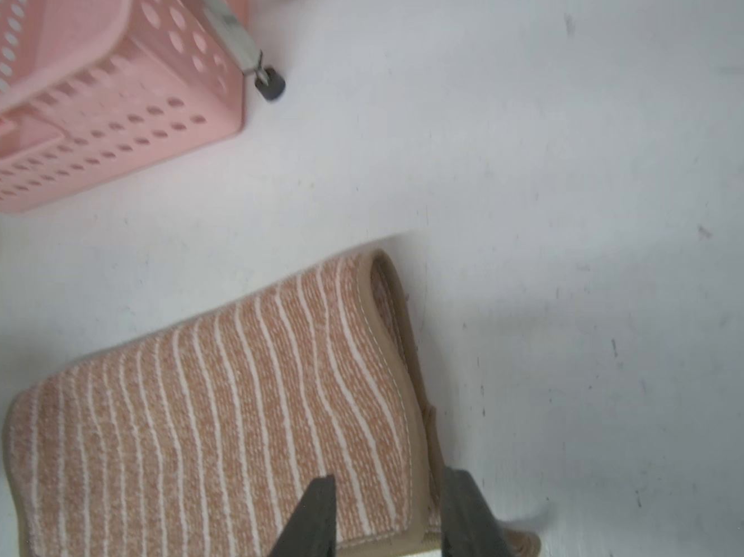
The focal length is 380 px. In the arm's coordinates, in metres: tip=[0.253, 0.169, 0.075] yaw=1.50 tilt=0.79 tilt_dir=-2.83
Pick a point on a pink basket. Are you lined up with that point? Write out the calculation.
Pink basket: at (55, 73)
Spot straight below the gripper: (397, 444)
Gap right in the image ≈ -0.137 m
Gap up in the image ≈ 0.146 m
Image right, in the arm's axes = (cos(yaw), sin(yaw)) = (cos(1.50), sin(1.50)) = (0.071, 0.997)
Image up, in the arm's axes = (-sin(yaw), cos(yaw)) = (-0.997, 0.071)
Move = gap right · image right + gap up · image up = -0.137 · (0.071, 0.997) + 0.146 · (-0.997, 0.071) = (-0.155, -0.126) m
Target = tip + move = (0.253, 0.169) + (-0.155, -0.126) = (0.098, 0.043) m
Length of the move = √((-0.155)² + (-0.126)²) = 0.200 m
Lined up (within 0.02 m)? 0.200 ≥ 0.02, so no
